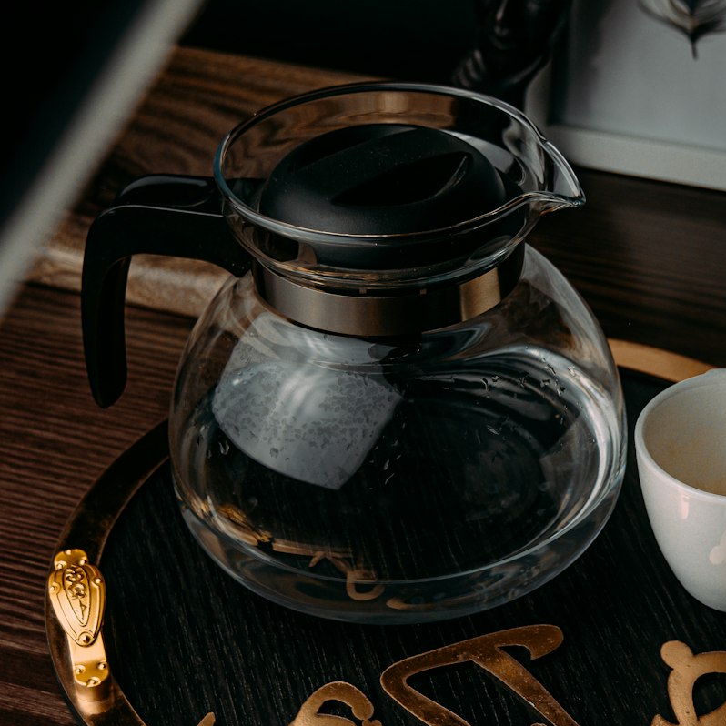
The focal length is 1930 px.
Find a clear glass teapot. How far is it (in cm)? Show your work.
Location: (373, 355)
Edges: (270, 106), (486, 607)
Apparent size = sqrt((486 - 270)^2 + (607 - 106)^2) = 546 px
Real size: about 18.8 cm
Distance = focal length * real size / apparent size = 1930 * 18.8 / 546 = 66.5 cm
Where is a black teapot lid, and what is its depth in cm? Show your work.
Location: (384, 183)
Edges: (262, 189), (509, 183)
Apparent size = sqrt((509 - 262)^2 + (189 - 183)^2) = 247 px
Real size: about 8.1 cm
Distance = focal length * real size / apparent size = 1930 * 8.1 / 247 = 63.3 cm
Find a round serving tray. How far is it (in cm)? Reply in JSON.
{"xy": [458, 691], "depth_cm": 66.0}
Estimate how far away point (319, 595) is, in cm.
66.8
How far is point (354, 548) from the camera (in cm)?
66.2
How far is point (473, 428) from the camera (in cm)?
67.7
